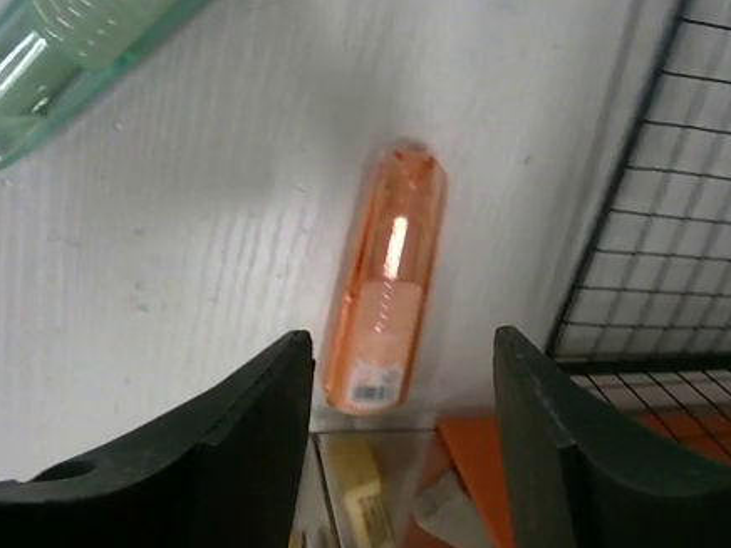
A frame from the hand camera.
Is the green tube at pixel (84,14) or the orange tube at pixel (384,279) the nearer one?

green tube

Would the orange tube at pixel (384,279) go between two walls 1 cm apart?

no

